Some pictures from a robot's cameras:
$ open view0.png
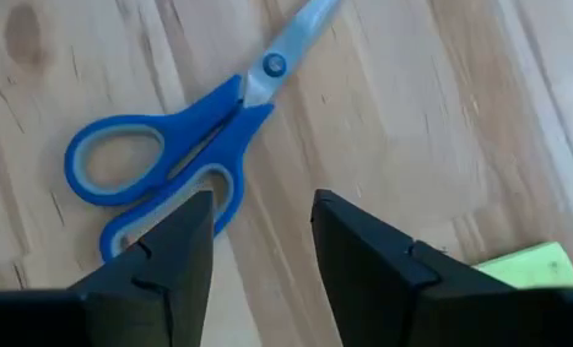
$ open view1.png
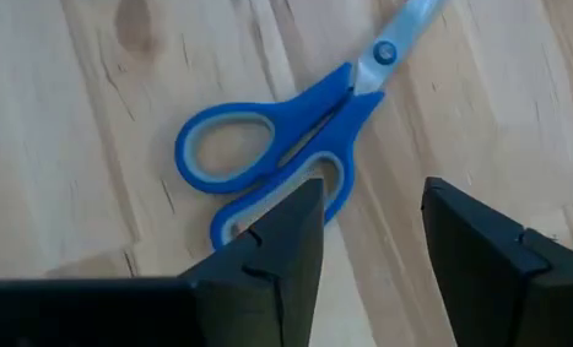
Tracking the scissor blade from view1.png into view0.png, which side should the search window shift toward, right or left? left
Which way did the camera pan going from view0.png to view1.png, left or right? left
